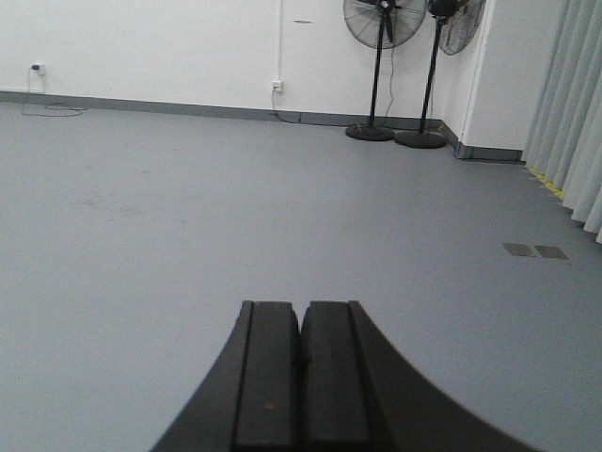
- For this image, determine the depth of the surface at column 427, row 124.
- 153.1in
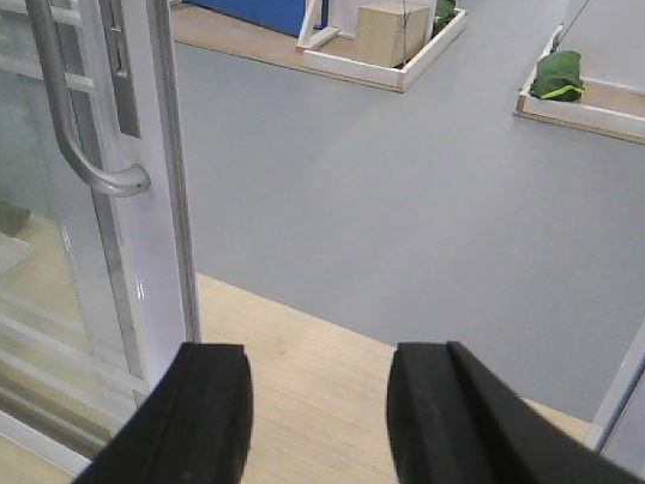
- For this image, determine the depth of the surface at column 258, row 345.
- 57.0in
